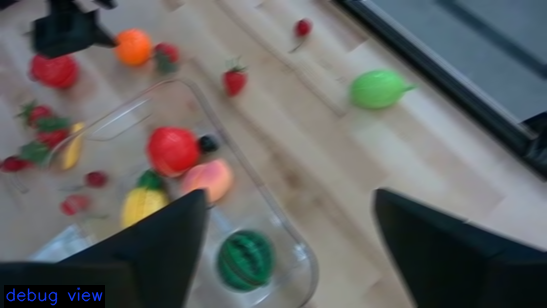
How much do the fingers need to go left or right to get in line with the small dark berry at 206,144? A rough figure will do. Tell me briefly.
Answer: 0.10 m left.
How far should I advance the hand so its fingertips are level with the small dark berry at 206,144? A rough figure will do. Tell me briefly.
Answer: Around 0.25 m forward.
